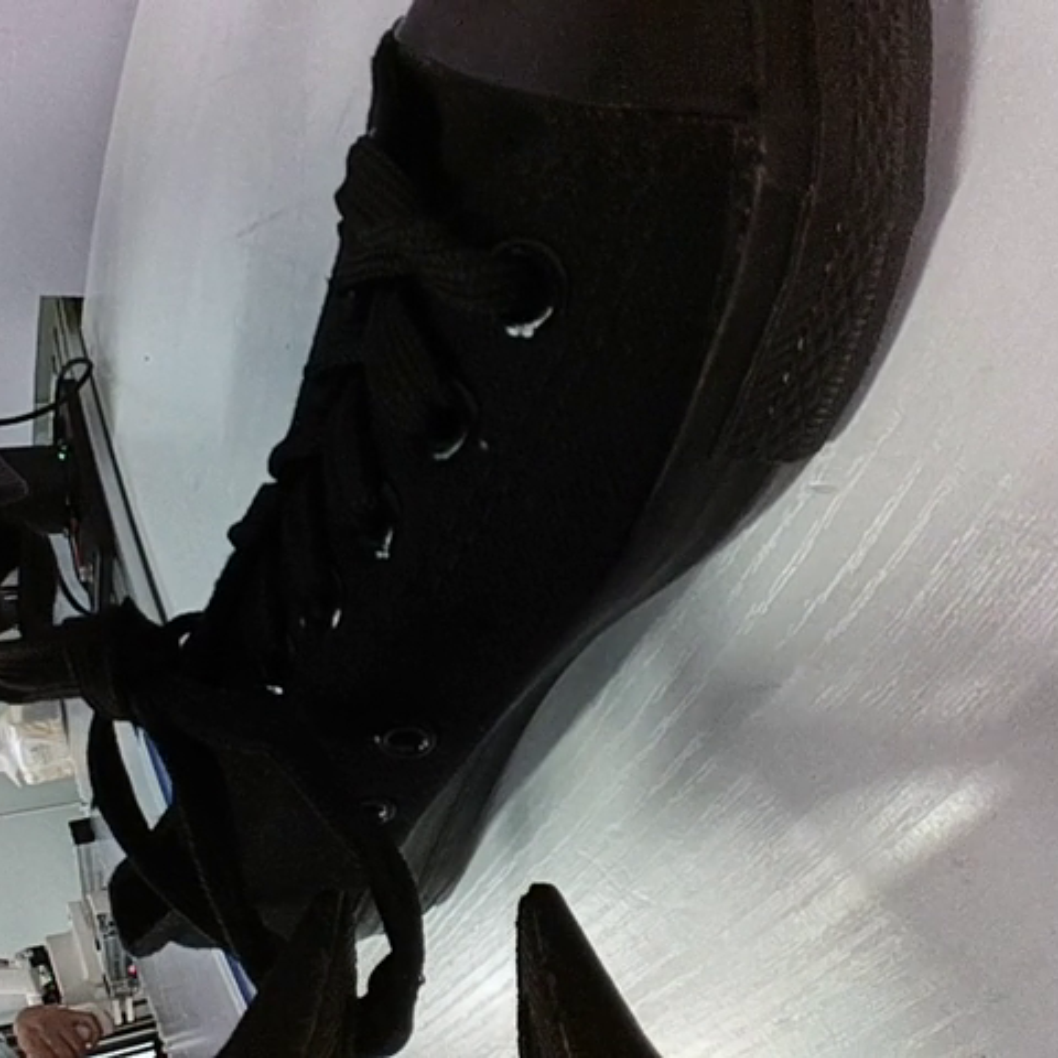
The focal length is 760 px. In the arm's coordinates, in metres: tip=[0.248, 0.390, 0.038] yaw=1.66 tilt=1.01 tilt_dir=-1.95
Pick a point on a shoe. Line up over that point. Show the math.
Shoe: pixel (627, 230)
Where the gripper would land: (454, 910)
Offset right in the picture: about 0.028 m
Offset up in the picture: about 0.081 m
Picture right, in the arm's axes = (cos(yaw), sin(yaw)) = (cos(1.66), sin(1.66)) = (-0.089, 0.996)
Picture up, in the arm's axes = (-sin(yaw), cos(yaw)) = (-0.996, -0.089)
Move = offset right * picture right + offset up * picture up = 0.028 * (-0.089, 0.996) + 0.081 * (-0.996, -0.089) = (-0.083, 0.021) m
New position = tip + move = (0.248, 0.390) + (-0.083, 0.021) = (0.165, 0.411) m
Length of the move = sqrt((-0.083)^2 + 0.021^2) = 0.086 m
Lined up before the move (within 0.02 m)? 0.086 >= 0.02, so no
